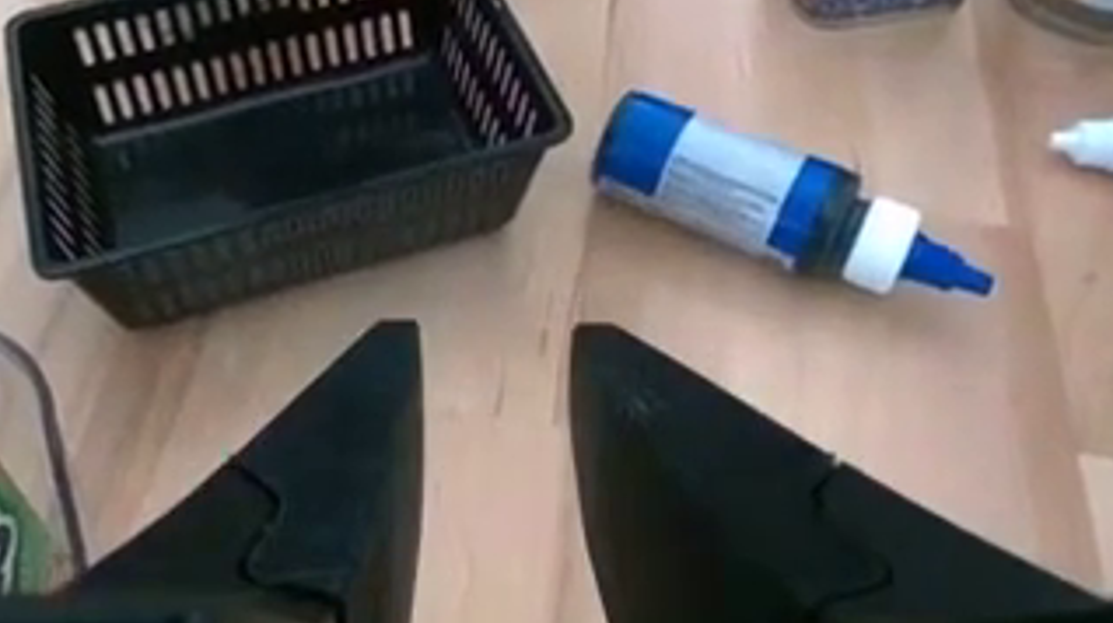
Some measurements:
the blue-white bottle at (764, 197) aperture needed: 33 mm
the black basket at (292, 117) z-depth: 407 mm
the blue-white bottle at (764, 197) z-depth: 336 mm
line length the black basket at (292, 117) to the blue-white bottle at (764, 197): 165 mm
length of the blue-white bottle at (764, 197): 119 mm
